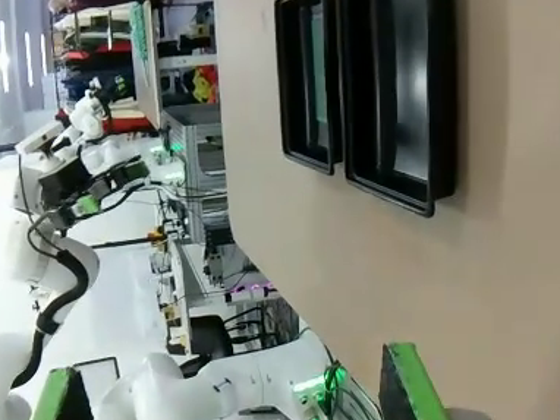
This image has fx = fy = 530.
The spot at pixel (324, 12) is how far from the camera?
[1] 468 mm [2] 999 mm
1
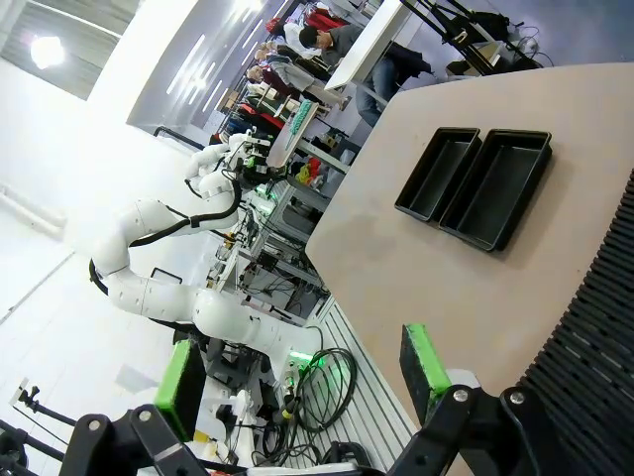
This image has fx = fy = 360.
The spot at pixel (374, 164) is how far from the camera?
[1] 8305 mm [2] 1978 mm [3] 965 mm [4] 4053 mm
3
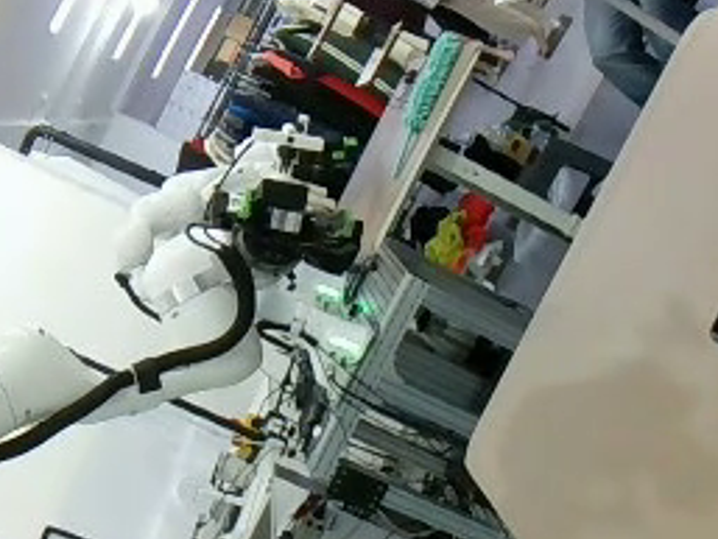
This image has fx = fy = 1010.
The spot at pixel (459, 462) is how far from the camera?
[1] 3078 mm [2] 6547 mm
1
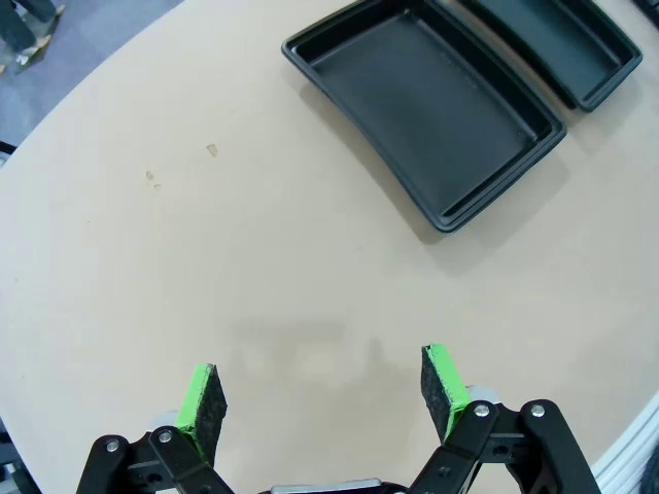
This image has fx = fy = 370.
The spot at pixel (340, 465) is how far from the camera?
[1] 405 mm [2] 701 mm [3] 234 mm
3
